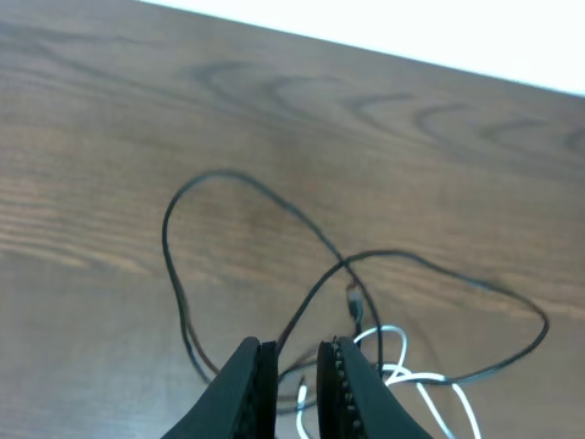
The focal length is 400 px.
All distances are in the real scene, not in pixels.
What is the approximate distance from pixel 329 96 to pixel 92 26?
30.7 cm

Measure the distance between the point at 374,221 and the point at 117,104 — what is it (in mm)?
329

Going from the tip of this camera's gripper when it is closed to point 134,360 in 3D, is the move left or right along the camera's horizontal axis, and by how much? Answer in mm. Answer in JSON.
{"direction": "left", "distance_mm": 150}

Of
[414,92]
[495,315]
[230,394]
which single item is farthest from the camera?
[414,92]

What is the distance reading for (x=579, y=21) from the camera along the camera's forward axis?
1.600 ft

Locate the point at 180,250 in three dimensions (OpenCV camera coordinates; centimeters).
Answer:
(-11.7, 3.3, 41.7)

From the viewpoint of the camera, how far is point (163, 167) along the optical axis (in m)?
0.444

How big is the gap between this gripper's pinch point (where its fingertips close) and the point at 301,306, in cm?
32.9

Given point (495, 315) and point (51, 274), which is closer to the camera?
point (51, 274)

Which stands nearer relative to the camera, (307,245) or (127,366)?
(127,366)

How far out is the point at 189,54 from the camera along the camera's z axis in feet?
1.636

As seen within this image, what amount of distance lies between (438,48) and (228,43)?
289 mm

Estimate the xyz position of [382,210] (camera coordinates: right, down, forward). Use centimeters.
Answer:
(10.8, -1.1, 47.4)

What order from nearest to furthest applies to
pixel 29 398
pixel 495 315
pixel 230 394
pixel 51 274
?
pixel 230 394 < pixel 29 398 < pixel 51 274 < pixel 495 315

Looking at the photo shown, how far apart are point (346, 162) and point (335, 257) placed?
0.400 feet

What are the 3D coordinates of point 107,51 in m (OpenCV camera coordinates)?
(-0.223, -0.203, 0.480)

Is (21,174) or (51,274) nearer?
(51,274)

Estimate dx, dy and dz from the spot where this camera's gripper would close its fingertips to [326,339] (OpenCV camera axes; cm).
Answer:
(3.5, 9.2, 31.8)

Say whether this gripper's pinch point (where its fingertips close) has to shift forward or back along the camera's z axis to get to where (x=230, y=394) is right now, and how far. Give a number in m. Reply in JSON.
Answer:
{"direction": "back", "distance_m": 0.029}

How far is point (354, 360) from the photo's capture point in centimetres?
7.9

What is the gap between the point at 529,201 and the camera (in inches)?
20.41

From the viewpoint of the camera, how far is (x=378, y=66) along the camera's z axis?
0.548m

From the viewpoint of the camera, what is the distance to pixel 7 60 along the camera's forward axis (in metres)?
0.453

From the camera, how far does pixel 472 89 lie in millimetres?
565

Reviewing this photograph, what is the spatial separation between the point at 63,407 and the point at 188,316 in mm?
131

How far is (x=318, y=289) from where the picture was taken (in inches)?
16.90

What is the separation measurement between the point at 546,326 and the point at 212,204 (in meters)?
0.417
